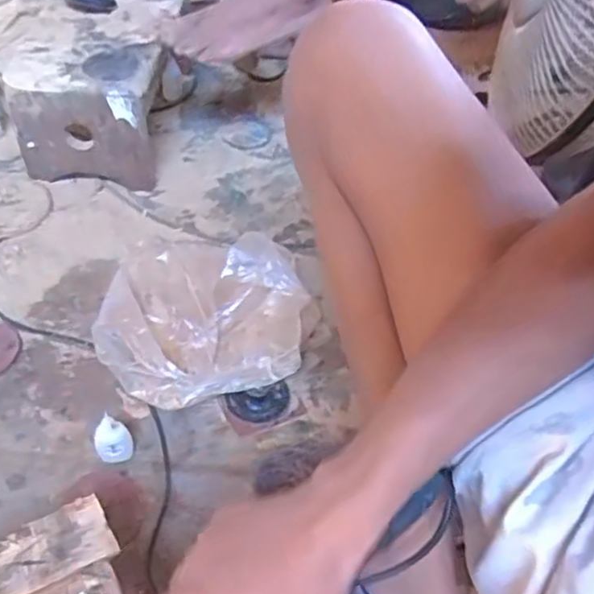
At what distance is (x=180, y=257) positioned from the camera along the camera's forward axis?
89.7cm

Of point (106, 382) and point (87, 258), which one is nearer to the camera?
point (106, 382)

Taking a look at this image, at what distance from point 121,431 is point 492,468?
0.433 meters

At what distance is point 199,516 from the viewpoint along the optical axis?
2.393ft

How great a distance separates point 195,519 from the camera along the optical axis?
72.6 cm

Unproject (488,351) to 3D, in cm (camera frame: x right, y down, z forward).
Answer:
(11.3, 3.4, 40.2)

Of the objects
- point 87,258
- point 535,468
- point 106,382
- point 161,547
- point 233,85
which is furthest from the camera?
point 233,85

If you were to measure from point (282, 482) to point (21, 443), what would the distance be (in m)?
0.339

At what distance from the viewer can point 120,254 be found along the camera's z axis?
100.5cm

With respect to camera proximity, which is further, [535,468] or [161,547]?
[161,547]

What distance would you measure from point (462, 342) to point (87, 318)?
64.8cm

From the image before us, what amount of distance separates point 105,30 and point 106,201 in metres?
0.276

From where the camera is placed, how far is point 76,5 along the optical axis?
109.2 centimetres

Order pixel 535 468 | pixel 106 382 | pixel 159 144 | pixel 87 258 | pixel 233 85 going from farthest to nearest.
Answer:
pixel 233 85, pixel 159 144, pixel 87 258, pixel 106 382, pixel 535 468

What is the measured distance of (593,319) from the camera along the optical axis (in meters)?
0.414

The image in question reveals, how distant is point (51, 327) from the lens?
0.893m

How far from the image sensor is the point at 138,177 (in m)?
1.109

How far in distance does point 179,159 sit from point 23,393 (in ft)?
1.747

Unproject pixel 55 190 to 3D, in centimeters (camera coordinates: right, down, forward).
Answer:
(-41.5, -18.2, 108.3)

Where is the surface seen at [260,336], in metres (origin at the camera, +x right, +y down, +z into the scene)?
(-0.051, 0.053, 0.849)

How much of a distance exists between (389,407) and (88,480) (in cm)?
47.7

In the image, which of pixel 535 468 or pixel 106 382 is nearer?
pixel 535 468

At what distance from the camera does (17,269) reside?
0.951 metres
